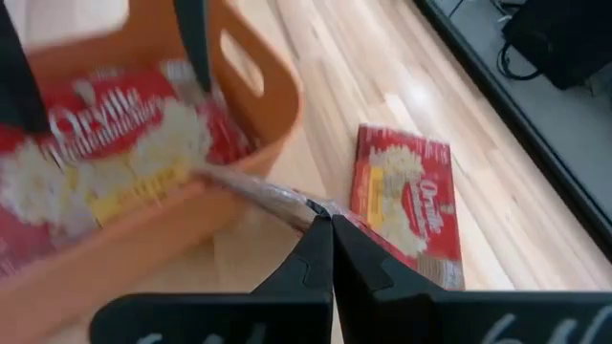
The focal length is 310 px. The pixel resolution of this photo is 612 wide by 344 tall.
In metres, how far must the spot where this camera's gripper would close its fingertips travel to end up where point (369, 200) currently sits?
0.188

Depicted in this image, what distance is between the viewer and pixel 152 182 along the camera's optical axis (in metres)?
0.187

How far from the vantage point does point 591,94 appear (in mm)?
2106

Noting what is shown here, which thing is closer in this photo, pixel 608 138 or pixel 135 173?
pixel 135 173

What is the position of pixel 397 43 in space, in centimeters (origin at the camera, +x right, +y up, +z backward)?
(13.5, 18.8, -44.4)

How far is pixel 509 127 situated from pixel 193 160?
1.308 ft

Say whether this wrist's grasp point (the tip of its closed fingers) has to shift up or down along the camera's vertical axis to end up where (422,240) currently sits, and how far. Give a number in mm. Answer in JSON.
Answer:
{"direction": "down", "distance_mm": 42}

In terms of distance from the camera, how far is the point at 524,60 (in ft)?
6.898

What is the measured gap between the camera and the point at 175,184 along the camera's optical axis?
0.193 m

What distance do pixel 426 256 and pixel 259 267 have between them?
145mm

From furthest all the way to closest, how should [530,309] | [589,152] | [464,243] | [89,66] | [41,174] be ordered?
[589,152]
[464,243]
[89,66]
[41,174]
[530,309]

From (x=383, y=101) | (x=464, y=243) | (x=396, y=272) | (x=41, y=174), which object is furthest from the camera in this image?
(x=383, y=101)

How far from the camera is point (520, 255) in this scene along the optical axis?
0.309m

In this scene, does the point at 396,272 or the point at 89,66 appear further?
the point at 89,66

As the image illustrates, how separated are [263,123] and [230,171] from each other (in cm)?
9.8

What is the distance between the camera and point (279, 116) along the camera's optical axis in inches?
8.63

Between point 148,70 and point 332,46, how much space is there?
260mm

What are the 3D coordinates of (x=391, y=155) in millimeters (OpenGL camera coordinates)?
(91, 19, -321)

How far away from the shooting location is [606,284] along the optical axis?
315 mm

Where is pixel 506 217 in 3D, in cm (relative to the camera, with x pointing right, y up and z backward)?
(21.7, -4.7, -32.9)

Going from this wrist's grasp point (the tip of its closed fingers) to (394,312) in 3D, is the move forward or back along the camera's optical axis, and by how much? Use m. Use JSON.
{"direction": "back", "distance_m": 0.058}

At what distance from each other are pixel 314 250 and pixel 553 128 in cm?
232.5

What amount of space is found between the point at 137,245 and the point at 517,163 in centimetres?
41.2

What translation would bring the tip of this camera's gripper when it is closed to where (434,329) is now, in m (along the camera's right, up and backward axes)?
(0.006, -0.001, 0.070)

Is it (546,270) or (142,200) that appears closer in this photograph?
(142,200)

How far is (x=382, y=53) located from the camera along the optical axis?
1.395 feet

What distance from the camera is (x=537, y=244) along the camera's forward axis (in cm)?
32.1
